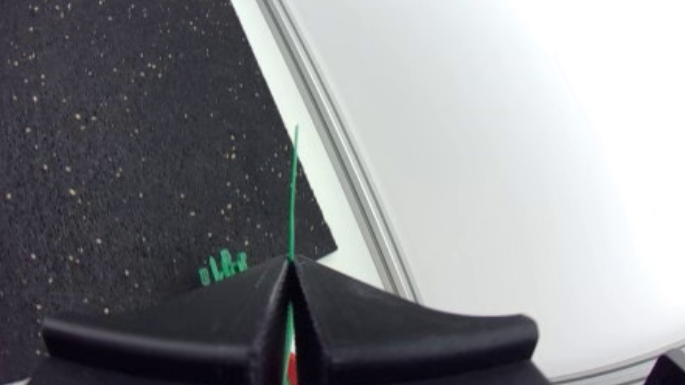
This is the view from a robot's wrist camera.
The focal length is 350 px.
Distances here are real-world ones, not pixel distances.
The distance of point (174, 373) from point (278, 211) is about 44.0 cm.
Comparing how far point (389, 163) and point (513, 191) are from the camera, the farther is point (389, 163).
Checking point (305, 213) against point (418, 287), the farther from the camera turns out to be point (418, 287).
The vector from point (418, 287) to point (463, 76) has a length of 35.8 cm.
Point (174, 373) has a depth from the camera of 3.6 cm.
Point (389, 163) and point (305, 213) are 17.6 cm apart.
